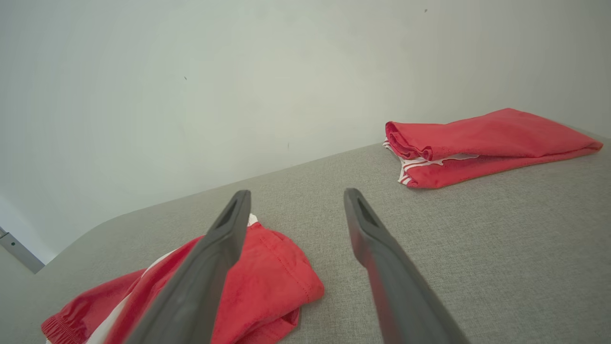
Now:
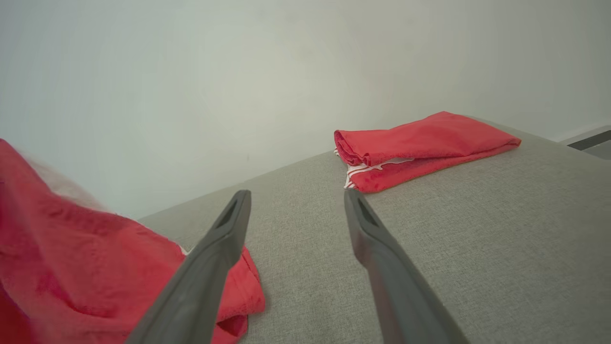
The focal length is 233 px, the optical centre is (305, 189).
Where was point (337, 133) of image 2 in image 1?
[389, 124]
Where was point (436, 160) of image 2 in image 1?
[504, 159]
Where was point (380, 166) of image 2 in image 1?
[441, 161]
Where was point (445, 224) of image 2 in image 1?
[516, 227]
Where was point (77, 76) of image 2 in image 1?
[137, 57]
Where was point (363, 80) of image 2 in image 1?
[417, 71]
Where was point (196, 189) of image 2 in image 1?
[237, 173]
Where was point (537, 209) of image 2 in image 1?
out of view
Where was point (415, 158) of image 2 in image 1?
[480, 156]
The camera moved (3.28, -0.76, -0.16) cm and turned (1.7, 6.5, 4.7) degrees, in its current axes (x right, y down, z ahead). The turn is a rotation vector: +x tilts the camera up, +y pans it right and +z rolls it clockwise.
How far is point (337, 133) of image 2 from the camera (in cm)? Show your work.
Same point in image 1: (389, 124)
Lens distortion: small
Without the rotation = (389, 124) rotated by (-1.7, -6.5, -4.7) degrees = (355, 128)
Disparity in x = 355 - 337 = 18 px
Pixels from centre = 355 - 305 = 50 px
Depth = (focal length × move right - pixels from centre × move ahead) / disparity = (233 × 3.28 - 50 × (-0.16)) / 18 = (764.24 - (-8)) / 18 = 772.24 / 18 = 42.9 cm
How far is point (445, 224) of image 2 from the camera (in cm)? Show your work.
Same point in image 1: (516, 227)
Lens distortion: too large to triangulate
Estimated depth ≈ 22.5 cm
